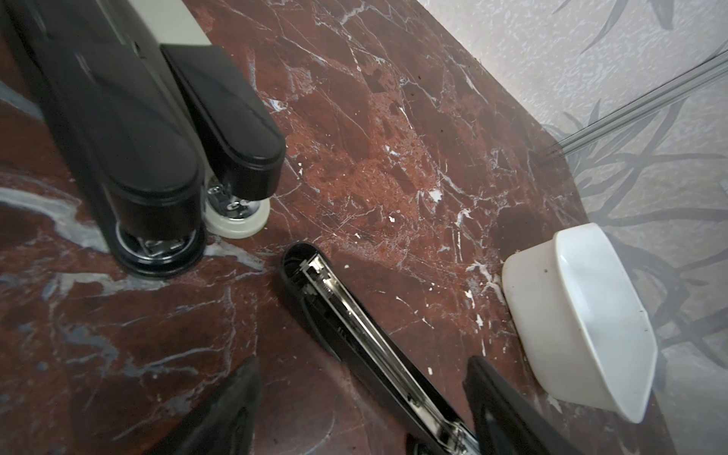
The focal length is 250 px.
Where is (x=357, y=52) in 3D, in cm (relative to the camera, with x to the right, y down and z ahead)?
(-0.6, -17.7, 27.9)

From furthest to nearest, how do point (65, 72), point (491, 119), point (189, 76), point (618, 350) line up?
1. point (491, 119)
2. point (618, 350)
3. point (189, 76)
4. point (65, 72)

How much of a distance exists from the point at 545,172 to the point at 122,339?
0.661 metres

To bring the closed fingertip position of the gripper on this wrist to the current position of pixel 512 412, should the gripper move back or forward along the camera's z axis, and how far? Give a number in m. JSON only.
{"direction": "back", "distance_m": 0.028}

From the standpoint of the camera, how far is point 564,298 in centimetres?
22.8

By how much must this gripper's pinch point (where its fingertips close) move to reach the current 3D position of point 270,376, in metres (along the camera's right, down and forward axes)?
(-0.047, 0.022, 0.038)

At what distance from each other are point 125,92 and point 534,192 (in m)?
0.540

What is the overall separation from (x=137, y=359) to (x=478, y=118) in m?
0.477

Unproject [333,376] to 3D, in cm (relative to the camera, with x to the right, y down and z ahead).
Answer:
(-1.7, 8.3, 15.0)

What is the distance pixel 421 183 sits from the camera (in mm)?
266

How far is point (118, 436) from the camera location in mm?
97

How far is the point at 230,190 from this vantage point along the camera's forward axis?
0.114 m

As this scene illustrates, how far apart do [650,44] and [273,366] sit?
2.859 ft

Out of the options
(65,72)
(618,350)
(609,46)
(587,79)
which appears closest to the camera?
(65,72)

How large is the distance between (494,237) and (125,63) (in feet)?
1.123

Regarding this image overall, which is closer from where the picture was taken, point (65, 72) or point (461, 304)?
point (65, 72)

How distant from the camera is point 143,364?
0.352ft

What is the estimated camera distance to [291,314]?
0.148m

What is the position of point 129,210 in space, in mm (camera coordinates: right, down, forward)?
(-73, -5, 80)

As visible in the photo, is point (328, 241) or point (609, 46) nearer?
point (328, 241)

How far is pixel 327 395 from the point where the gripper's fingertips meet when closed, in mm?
67

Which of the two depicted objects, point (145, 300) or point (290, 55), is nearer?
point (145, 300)

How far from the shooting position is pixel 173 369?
11.2 centimetres

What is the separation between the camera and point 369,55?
29.0cm

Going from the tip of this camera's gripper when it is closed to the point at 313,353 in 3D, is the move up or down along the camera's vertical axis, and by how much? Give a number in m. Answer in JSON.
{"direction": "down", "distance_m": 0.018}

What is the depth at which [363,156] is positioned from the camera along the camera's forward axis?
0.229 metres

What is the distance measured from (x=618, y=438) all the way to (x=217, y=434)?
19.50 inches
